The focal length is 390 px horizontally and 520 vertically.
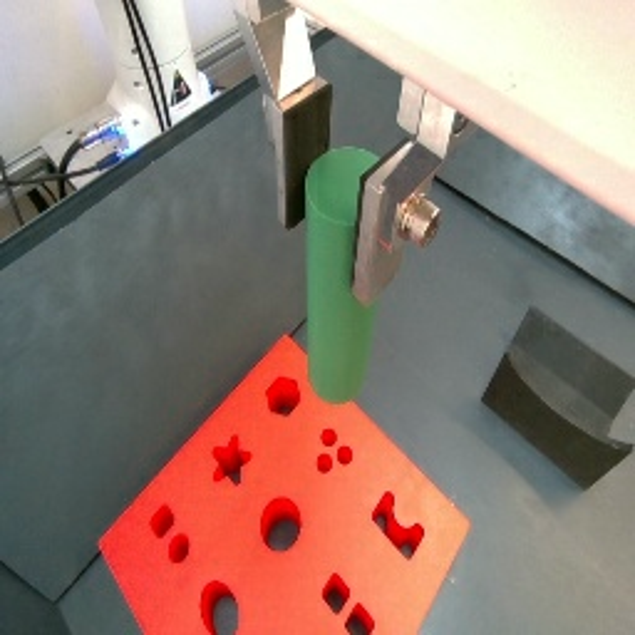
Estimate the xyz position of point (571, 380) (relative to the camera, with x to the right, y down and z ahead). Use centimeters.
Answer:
(30.3, 5.2, 44.5)

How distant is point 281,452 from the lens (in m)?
0.370

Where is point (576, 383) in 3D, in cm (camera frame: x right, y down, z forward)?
(30.7, 5.4, 44.2)

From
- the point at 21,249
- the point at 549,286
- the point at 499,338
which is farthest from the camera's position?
the point at 549,286

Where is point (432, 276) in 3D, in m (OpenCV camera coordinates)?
(0.170, -0.045, 0.538)

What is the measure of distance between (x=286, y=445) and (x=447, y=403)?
0.197 m

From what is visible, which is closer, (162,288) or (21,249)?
(21,249)

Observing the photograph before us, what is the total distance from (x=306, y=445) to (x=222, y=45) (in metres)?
0.802

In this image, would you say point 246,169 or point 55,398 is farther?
point 246,169

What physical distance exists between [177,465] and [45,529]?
123mm

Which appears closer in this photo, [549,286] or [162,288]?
[162,288]

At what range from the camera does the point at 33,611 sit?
32.7 centimetres

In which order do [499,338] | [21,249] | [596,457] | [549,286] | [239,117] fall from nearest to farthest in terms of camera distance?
[21,249] → [596,457] → [239,117] → [499,338] → [549,286]

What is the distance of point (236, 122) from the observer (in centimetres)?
44.6

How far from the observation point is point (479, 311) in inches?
19.99

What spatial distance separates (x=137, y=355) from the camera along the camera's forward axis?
0.391 metres

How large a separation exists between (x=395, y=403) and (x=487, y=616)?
0.574ft

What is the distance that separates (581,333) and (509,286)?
0.311 feet

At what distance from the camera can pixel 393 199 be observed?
0.367 feet

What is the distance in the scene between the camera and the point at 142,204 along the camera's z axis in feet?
1.290

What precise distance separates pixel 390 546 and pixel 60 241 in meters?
0.361

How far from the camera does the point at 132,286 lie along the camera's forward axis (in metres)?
0.388

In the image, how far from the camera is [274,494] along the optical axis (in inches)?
13.83
